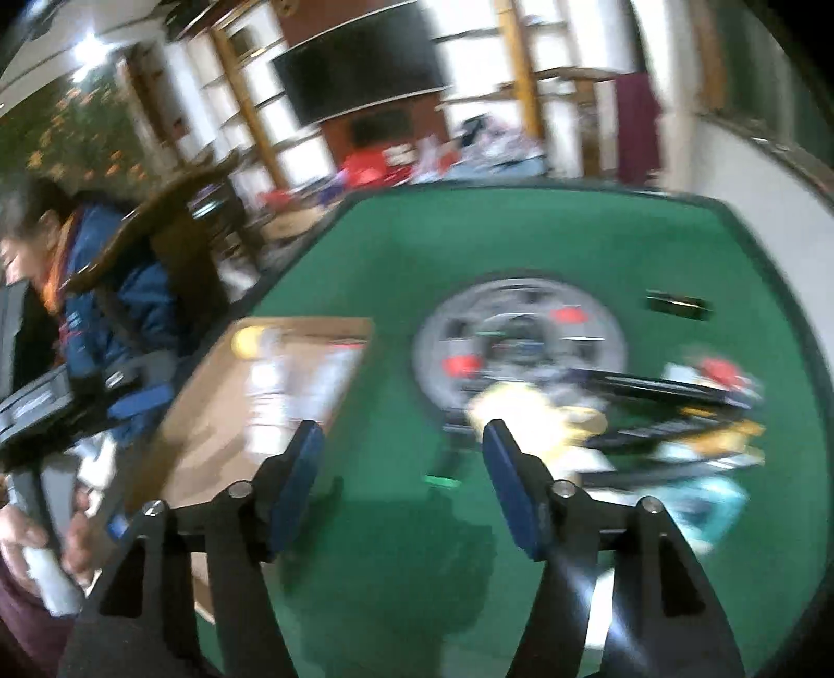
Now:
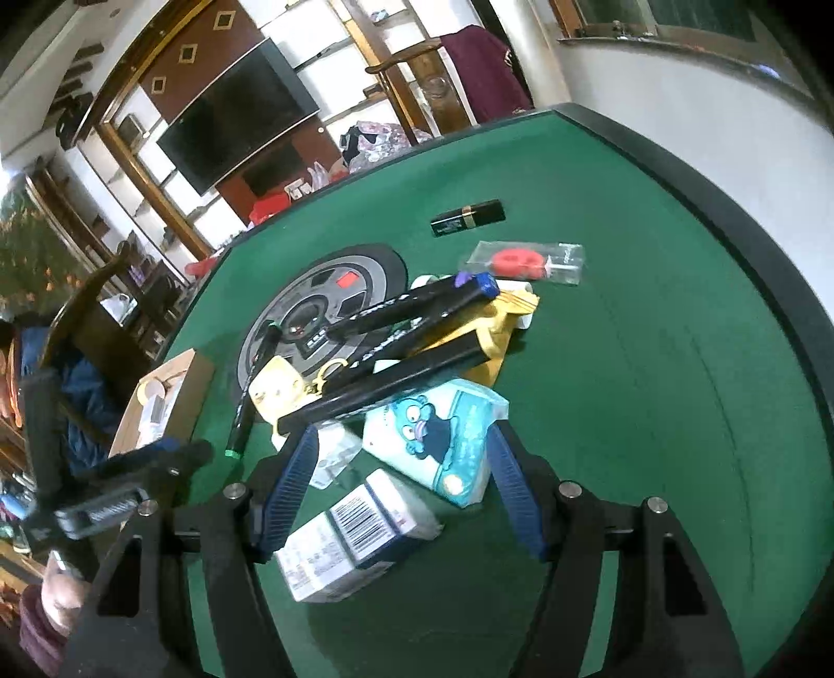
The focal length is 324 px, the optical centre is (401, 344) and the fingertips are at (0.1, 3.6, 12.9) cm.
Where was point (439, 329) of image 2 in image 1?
[708, 431]
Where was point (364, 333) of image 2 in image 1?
[619, 395]
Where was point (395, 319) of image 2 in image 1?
[657, 394]
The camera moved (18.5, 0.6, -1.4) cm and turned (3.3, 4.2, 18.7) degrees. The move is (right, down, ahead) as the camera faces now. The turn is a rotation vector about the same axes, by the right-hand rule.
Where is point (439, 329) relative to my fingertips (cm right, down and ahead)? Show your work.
Same point in image 1: (708, 431)
Lens distortion: too large to triangulate
Depth ~ 16.9 cm
Right of the camera = (x - centre x) * depth / focal length = (439 - 401) * 16.9 / 324 = 2.0 cm
Down from the camera = (y - centre y) * depth / focal length = (329 - 344) * 16.9 / 324 = -0.8 cm
Offset = (right, down, depth) - fingertips = (2.0, -0.8, 16.9) - (0.1, 3.6, 12.9) = (1.9, -4.4, 4.0) cm
Between the fingers? no
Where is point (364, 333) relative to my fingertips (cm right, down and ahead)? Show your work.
Same point in image 1: (619, 395)
Lens distortion: too large to triangulate
Depth ~ 24.7 cm
Right of the camera = (x - centre x) * depth / focal length = (364 - 401) * 24.7 / 324 = -2.8 cm
Down from the camera = (y - centre y) * depth / focal length = (333 - 344) * 24.7 / 324 = -0.8 cm
Offset = (right, down, depth) - fingertips = (-2.8, -0.8, 24.7) - (0.1, 3.6, 12.9) = (-2.9, -4.4, 11.8) cm
Between the fingers? no
